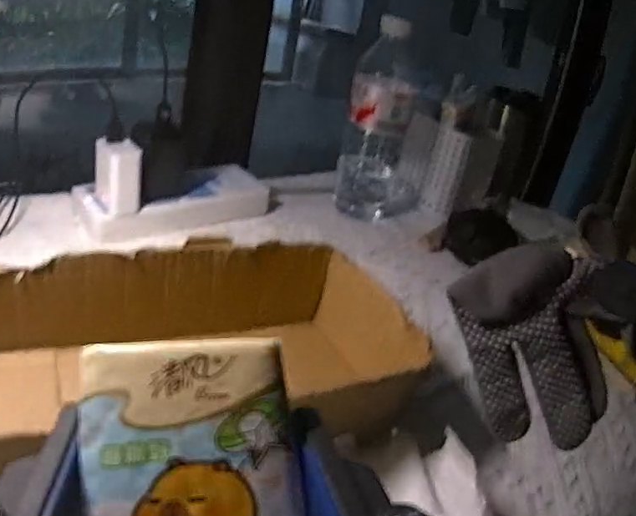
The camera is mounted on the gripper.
pixel column 101, row 478 camera distance (cm): 8
deeper of pixel column 28, row 255 and pixel column 377, row 147: pixel column 377, row 147
nearer of pixel column 180, row 204 and pixel column 414, row 354: pixel column 414, row 354
pixel column 230, row 407 camera distance (cm): 10
depth at pixel column 577, row 361 (cm): 22
dist pixel column 28, row 255 to pixel column 377, row 147 (cm): 36
estimated 3D distance, pixel column 414, row 354 to pixel column 577, row 361 (cm): 10
